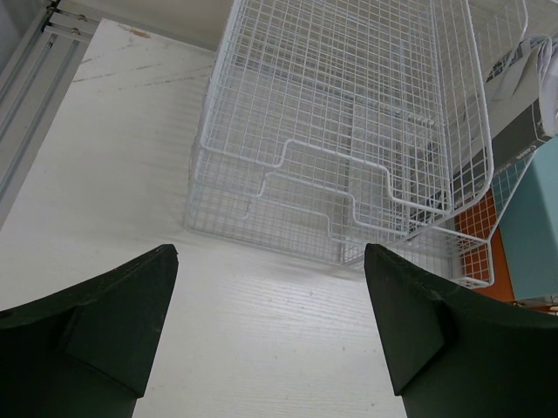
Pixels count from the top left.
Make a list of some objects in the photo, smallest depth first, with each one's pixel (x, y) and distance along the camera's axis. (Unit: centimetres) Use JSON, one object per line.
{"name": "light blue box", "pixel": [528, 225], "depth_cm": 43.2}
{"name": "white wire basket", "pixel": [303, 221], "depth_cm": 48.2}

